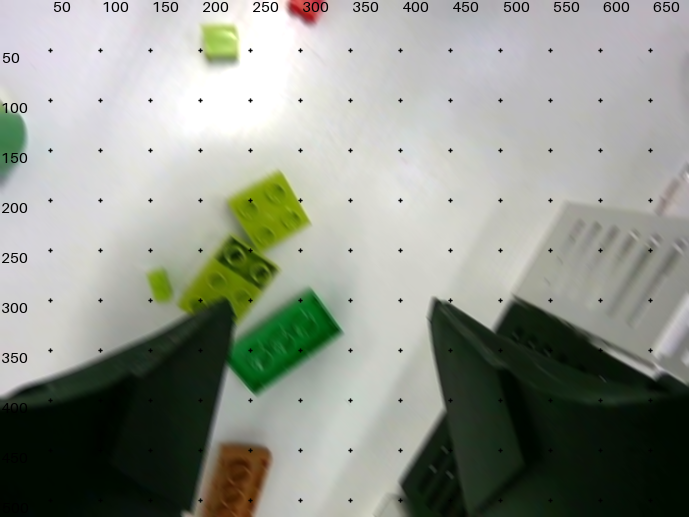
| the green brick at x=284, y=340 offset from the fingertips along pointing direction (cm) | 4.1 |
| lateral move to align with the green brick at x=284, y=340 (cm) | left 3.0 |
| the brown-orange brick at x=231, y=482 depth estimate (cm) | 25.7 |
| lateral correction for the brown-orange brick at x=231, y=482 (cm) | left 6.5 |
